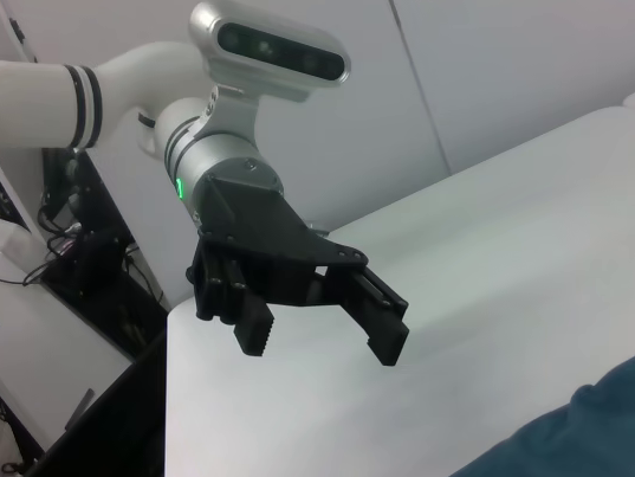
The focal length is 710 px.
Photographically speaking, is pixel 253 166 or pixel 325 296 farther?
pixel 253 166

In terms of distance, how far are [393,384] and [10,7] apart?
58.2 cm

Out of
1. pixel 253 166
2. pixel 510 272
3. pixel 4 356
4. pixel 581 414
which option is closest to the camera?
pixel 581 414

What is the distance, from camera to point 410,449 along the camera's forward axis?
1.490 feet

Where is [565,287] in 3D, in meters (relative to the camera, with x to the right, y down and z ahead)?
(0.190, 0.037, 0.548)

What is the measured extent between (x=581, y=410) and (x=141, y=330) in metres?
1.573

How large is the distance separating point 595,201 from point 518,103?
11.80 inches

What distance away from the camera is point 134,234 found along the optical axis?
2.880 feet

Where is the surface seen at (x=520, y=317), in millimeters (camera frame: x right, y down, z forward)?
(153, 59, 536)

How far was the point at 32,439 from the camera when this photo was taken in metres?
1.957

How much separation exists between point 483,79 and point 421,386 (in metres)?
0.516

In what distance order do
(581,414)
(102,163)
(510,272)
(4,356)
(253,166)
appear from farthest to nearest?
1. (4,356)
2. (102,163)
3. (510,272)
4. (253,166)
5. (581,414)

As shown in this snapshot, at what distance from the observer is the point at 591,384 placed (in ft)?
1.443

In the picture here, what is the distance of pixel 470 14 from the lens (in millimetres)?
873

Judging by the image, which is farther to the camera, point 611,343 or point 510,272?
point 510,272

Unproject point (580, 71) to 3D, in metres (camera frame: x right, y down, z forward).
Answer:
(0.336, -0.213, 0.915)

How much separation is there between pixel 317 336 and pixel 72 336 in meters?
1.339

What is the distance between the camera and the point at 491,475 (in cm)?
38.7

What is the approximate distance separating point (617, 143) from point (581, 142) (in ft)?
0.156

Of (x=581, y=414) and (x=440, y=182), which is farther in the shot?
(x=440, y=182)

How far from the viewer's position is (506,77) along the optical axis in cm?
90.5

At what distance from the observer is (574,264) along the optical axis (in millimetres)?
573

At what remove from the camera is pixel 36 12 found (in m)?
0.789
